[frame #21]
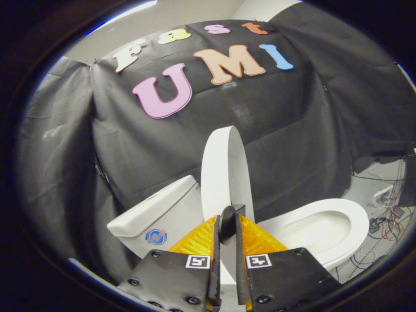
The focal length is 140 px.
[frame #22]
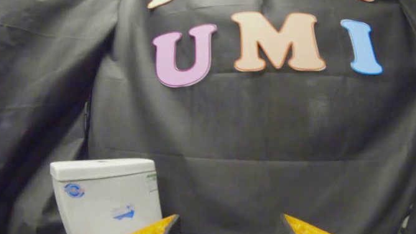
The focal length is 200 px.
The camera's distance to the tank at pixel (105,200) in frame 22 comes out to 48.1 cm.
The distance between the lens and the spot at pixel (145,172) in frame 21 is 64.3 cm.
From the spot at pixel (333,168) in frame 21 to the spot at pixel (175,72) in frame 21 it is 119.7 cm.
